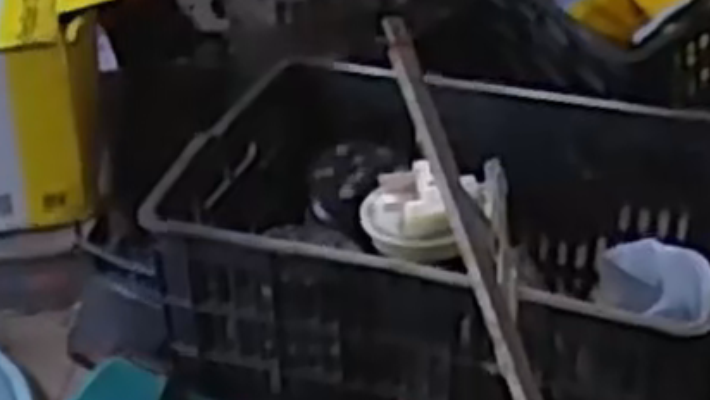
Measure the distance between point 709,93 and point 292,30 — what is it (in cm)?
48.7

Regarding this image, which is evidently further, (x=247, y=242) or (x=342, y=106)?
(x=342, y=106)

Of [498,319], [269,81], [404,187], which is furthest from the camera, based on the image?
[269,81]

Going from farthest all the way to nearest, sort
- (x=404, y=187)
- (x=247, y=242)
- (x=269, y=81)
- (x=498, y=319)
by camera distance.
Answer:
(x=269, y=81) → (x=404, y=187) → (x=247, y=242) → (x=498, y=319)

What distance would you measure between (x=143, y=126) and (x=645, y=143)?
69.8 cm

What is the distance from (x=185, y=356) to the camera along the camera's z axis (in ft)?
3.83

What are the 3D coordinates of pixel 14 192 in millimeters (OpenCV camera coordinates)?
(-368, -8, 1360)

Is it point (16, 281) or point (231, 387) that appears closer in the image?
point (231, 387)

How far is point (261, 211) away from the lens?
1.35m

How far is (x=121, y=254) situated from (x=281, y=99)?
234mm

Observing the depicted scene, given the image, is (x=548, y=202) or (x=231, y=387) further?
(x=548, y=202)

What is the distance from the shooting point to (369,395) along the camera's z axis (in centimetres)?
112.0

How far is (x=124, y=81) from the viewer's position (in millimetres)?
1687

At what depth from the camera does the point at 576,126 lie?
1.34 metres

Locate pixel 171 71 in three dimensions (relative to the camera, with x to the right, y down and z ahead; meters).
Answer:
(-0.244, -0.171, 1.679)

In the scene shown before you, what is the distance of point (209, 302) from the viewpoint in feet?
3.70

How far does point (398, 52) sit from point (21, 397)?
604mm

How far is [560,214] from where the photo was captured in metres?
1.36

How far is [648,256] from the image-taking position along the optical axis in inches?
49.49

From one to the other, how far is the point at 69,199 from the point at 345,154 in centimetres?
31.8

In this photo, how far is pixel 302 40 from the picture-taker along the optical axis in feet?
4.73

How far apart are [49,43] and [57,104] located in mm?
65

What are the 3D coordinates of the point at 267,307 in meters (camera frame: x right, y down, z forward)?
(-0.077, 0.095, 1.114)
